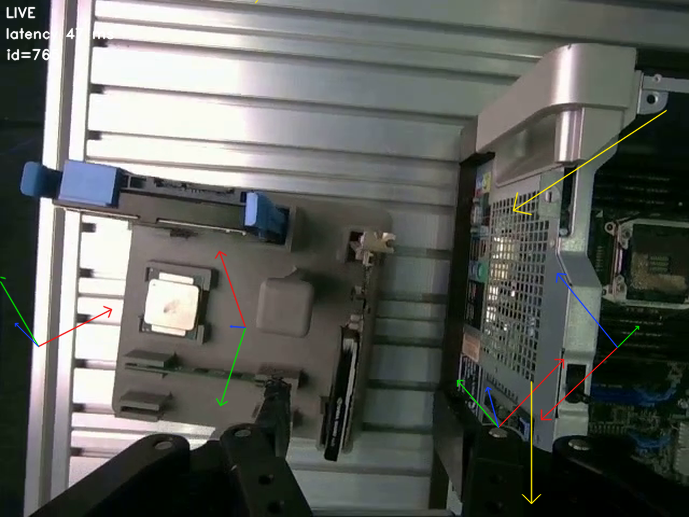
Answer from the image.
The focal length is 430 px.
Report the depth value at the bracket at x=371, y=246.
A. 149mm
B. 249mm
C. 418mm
B
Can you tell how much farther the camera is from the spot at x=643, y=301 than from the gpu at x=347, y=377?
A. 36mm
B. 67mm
B
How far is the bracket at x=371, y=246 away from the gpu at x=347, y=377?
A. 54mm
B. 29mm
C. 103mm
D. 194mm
C
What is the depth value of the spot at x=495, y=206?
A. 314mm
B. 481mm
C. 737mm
A
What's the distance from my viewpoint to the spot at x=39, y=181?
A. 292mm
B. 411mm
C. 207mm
C
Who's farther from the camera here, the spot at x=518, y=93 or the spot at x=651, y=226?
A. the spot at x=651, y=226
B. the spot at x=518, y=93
A
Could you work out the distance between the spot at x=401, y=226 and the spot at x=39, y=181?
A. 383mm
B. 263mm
B
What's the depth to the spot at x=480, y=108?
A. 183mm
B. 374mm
B
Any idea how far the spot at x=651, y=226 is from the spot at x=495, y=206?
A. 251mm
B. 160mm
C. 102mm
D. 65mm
B
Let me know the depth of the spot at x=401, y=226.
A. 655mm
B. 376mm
B
